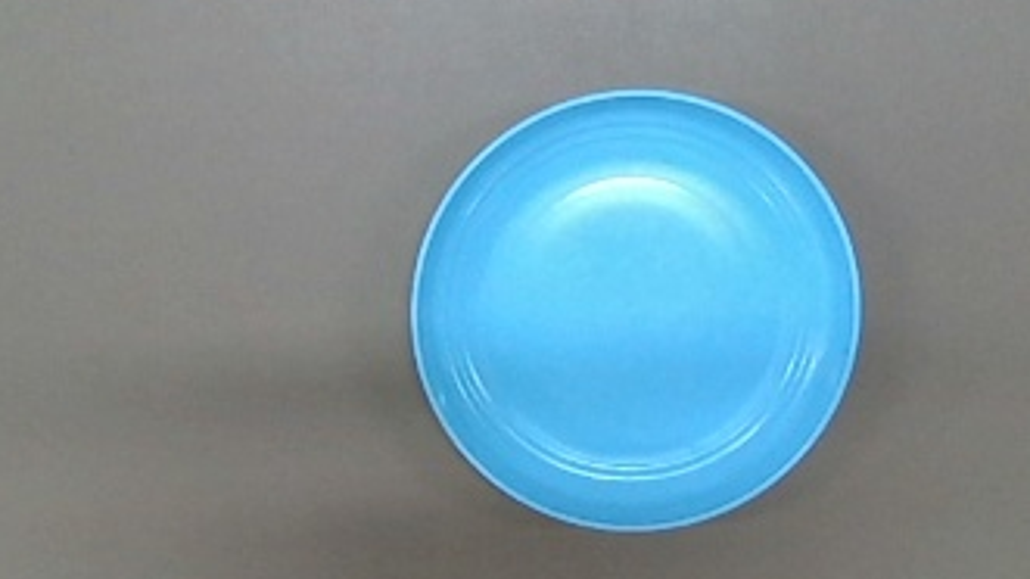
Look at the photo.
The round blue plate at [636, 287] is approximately 7.7 inches in width.
